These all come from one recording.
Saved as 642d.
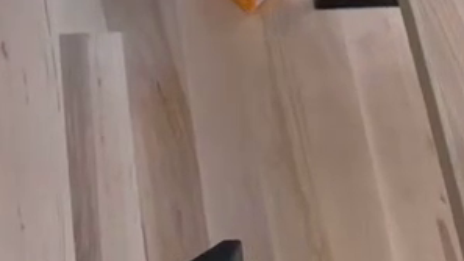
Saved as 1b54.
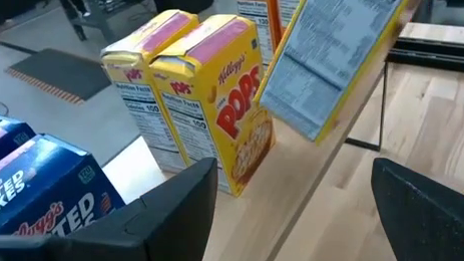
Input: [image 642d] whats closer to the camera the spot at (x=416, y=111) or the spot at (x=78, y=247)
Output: The spot at (x=78, y=247)
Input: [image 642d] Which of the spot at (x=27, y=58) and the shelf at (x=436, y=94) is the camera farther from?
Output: The spot at (x=27, y=58)
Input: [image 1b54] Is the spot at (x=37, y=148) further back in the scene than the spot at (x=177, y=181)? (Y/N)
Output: Y
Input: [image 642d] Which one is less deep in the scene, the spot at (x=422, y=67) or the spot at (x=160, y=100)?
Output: The spot at (x=422, y=67)
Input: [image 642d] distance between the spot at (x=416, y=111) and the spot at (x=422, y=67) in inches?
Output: Around 6.4 inches
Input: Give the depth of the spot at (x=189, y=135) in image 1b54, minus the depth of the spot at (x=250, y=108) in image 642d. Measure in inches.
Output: -6.2 inches
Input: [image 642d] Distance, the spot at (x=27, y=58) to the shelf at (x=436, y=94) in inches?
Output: Around 11.5 inches
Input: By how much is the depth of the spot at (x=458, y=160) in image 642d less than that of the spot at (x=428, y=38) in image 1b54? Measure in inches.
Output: 15.7 inches
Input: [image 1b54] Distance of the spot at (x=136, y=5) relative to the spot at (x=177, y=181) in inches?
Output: Around 167.1 inches
